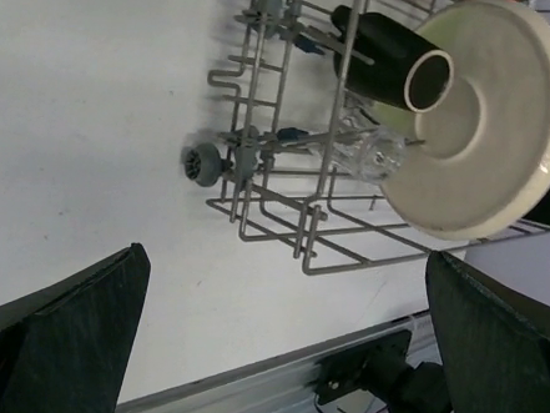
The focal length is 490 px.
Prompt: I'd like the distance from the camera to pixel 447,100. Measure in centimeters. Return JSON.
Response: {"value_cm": 41.3}

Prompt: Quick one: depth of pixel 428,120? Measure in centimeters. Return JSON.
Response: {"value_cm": 42.7}

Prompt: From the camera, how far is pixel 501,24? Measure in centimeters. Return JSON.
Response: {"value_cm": 36.9}

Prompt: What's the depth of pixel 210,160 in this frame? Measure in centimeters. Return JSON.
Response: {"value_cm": 39.4}

